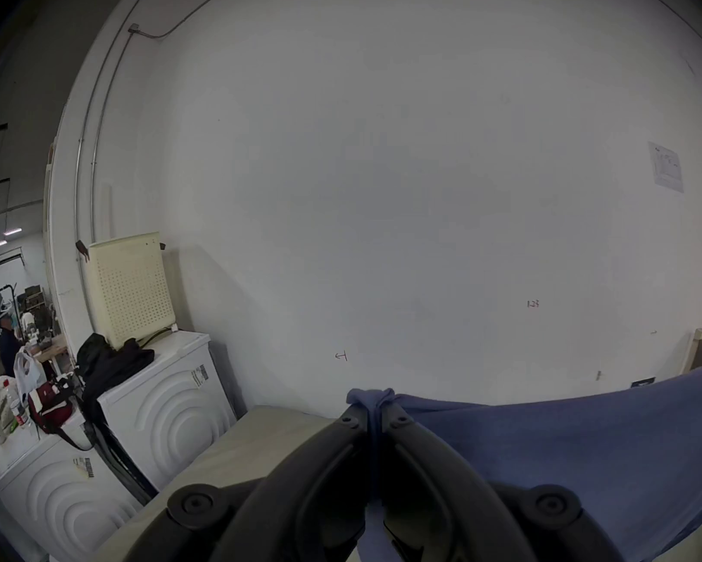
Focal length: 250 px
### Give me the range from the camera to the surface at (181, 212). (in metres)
Roughly 1.072 m.

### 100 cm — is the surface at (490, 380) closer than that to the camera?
Yes.

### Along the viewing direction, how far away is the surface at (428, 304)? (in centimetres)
Roughly 71.9 cm.

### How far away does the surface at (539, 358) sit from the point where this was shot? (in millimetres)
Roughly 607 mm.

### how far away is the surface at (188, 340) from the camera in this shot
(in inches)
Roughly 36.4 in.

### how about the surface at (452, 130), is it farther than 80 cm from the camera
No.

